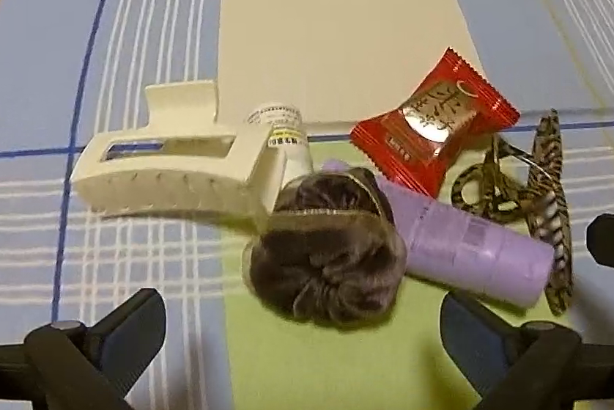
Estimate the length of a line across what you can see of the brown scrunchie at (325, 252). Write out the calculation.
Physical size ≈ 5.4 cm
Edges: (254, 239), (406, 252)
Size in the image = √((406 - 254)² + (252 - 239)²) = 153 px
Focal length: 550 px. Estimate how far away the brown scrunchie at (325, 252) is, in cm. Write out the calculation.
Depth = focal length · physical size / size in the image = 550 · 5.4 / 153 = 19.4 cm
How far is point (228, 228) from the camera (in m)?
0.229
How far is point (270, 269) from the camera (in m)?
0.197
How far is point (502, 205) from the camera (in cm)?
23.9
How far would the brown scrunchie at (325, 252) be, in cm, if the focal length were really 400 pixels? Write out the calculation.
Depth = focal length · physical size / size in the image = 400 · 5.4 / 153 = 14.1 cm
